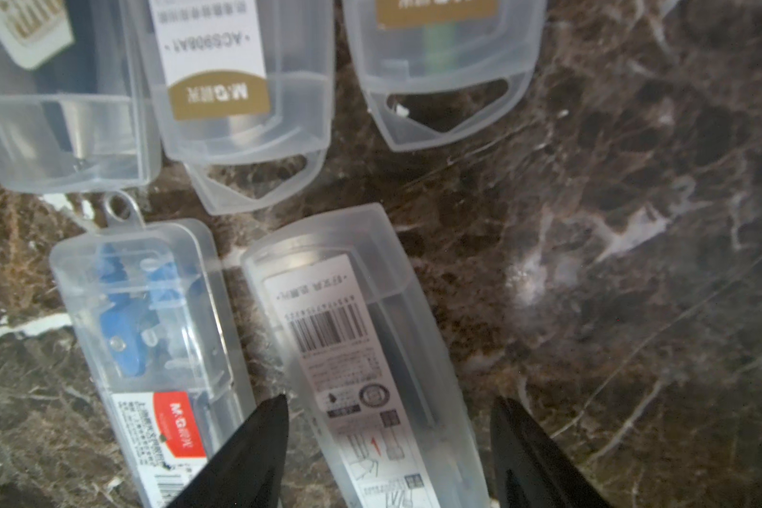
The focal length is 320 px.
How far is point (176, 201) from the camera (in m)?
0.10
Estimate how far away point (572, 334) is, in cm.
10.0
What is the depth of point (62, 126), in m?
0.08
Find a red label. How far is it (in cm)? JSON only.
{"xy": [176, 419], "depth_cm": 10.1}
